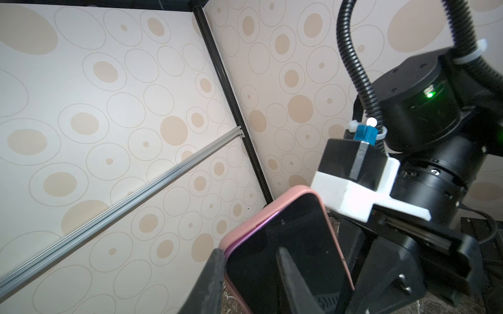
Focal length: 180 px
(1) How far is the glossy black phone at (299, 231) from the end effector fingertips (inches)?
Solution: 1.5 in.
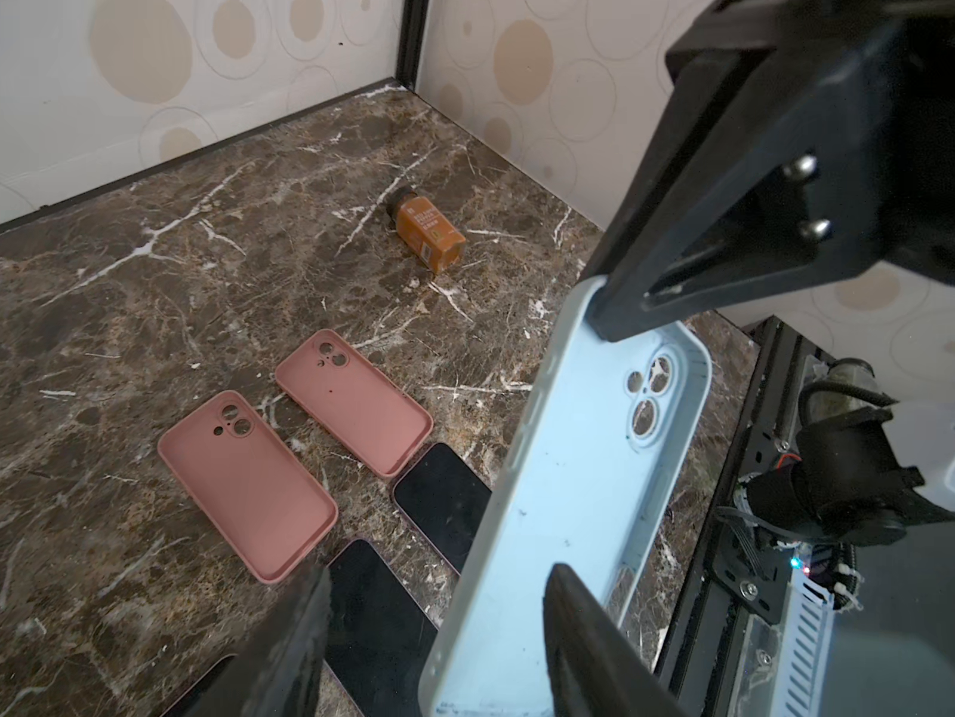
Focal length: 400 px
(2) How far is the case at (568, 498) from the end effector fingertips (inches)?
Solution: 2.8 in.
